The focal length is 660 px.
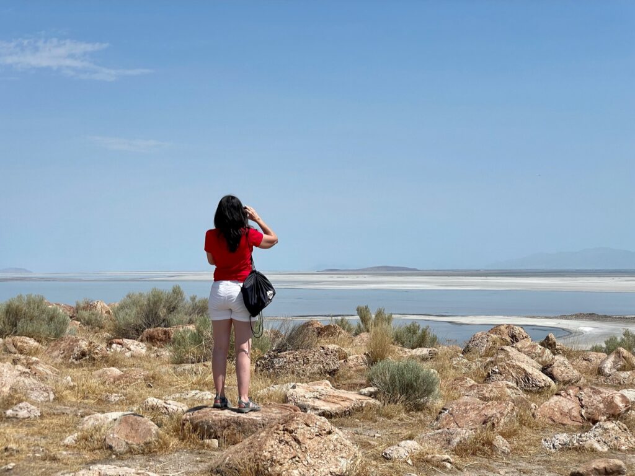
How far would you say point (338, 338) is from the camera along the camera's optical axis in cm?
1329

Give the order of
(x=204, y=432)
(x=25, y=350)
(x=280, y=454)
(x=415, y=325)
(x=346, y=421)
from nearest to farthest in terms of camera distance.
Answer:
(x=280, y=454)
(x=204, y=432)
(x=346, y=421)
(x=25, y=350)
(x=415, y=325)

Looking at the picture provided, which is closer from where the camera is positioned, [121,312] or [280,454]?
[280,454]

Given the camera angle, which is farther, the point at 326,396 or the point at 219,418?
the point at 326,396

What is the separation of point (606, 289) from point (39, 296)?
46.1 metres

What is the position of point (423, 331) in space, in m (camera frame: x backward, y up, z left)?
(-14.45, -2.05, -2.32)

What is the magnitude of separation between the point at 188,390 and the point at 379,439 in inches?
116

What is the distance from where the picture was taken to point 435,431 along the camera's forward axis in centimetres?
630

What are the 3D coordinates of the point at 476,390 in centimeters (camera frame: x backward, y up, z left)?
(-821, -189, -197)

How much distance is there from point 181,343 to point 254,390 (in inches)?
134

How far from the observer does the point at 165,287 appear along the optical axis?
53.9 meters

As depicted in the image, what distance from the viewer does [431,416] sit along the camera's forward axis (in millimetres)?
7422

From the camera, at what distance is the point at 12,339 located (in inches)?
407

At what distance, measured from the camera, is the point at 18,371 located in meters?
7.49

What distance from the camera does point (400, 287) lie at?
54438 mm

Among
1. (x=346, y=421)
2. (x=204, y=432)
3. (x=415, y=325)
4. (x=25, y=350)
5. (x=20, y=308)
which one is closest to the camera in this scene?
(x=204, y=432)

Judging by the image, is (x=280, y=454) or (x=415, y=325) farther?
(x=415, y=325)

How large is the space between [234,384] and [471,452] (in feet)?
12.4

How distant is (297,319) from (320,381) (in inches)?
553

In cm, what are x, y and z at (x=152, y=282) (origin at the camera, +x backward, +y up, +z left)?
(-7150, -486, 1785)

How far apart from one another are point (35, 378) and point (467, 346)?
8314mm

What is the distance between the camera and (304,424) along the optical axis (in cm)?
487

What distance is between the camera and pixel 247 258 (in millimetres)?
6043
